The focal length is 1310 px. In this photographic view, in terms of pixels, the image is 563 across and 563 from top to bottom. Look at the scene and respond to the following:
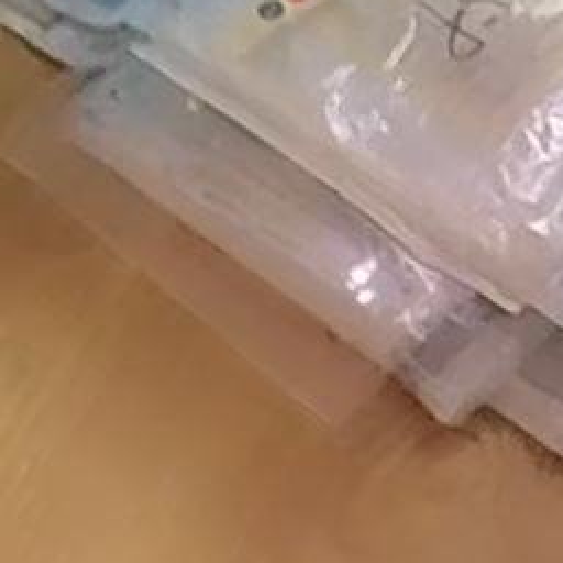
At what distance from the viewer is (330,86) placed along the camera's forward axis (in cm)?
59.6

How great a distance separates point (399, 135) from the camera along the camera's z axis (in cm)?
58.0

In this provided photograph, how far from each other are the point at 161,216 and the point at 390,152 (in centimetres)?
10.3

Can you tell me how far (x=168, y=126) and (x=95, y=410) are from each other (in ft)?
0.45

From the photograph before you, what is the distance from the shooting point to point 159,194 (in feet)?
1.91

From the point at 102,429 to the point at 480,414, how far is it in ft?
0.49

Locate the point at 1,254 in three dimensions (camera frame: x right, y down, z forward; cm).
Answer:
(-12.1, -1.2, 58.3)

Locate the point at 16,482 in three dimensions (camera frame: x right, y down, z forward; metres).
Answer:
(-0.102, 0.078, 0.527)

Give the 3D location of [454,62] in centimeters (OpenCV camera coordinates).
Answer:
(8.0, -10.2, 60.7)

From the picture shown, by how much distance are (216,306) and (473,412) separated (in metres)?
0.11

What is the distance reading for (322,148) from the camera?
0.57 m

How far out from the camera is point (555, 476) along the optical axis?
0.52 metres

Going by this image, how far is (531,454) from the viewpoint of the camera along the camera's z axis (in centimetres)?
52.0

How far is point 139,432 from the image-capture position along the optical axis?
1.720 ft

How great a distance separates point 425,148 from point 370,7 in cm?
9.6

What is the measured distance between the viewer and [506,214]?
1.790 ft

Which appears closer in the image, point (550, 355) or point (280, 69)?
point (550, 355)

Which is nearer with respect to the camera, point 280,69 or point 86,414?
point 86,414

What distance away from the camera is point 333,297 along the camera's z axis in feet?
1.77

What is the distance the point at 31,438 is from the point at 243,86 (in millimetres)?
181
